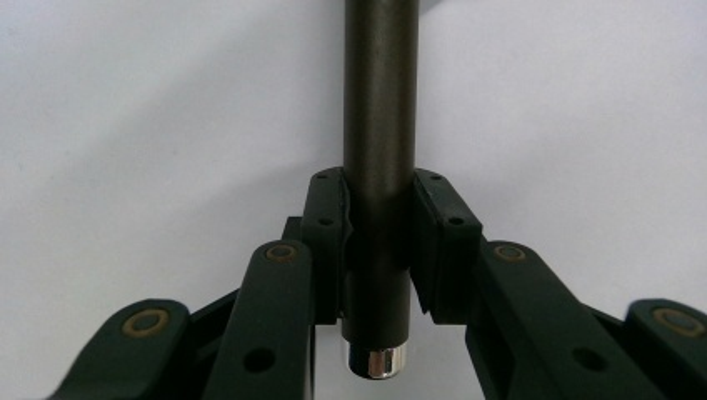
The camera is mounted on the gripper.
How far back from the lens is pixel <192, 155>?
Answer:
10.9 centimeters
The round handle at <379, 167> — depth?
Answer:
8.2 centimeters
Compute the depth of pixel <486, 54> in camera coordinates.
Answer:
10.8 centimeters
